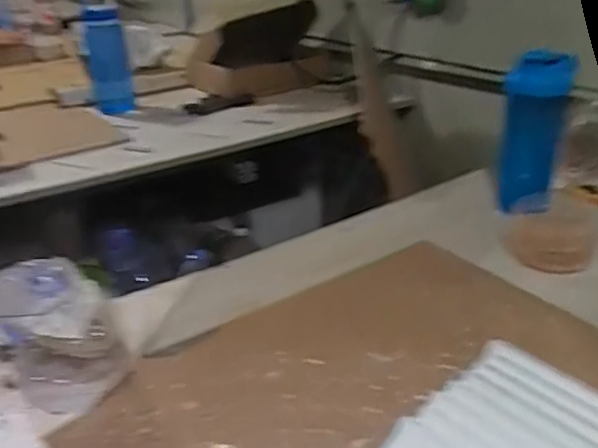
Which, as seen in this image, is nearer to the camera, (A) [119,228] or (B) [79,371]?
(B) [79,371]

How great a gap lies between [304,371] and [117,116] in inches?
49.16

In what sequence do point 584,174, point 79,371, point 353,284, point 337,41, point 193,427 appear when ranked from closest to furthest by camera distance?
point 193,427 → point 79,371 → point 353,284 → point 584,174 → point 337,41

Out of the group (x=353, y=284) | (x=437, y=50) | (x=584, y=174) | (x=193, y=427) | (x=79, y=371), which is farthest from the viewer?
(x=437, y=50)

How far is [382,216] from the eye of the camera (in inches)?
34.85

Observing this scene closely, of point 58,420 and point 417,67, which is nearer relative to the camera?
point 58,420

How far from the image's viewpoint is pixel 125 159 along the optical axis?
128.6cm

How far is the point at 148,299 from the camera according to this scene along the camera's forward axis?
68.8 cm

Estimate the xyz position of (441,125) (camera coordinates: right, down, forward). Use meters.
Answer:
(0.364, -0.252, 1.501)

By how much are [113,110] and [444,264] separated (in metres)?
1.24

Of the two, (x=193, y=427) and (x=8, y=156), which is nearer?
(x=193, y=427)

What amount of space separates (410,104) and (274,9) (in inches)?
16.77

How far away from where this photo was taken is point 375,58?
147.0 cm

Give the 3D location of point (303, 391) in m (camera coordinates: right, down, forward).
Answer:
(0.004, 0.158, 0.552)

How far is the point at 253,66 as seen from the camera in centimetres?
156.4

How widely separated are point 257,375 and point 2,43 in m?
2.24

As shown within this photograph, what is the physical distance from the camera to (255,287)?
0.71 metres

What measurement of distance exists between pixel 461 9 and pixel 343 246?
2.289 feet

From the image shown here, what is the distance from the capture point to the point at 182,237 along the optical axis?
60.94 inches

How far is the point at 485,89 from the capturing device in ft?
4.55

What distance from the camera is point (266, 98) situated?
1.66 m

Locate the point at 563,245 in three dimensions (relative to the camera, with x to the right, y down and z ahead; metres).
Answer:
(0.317, 0.026, 0.704)

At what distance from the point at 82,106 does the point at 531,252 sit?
1405mm
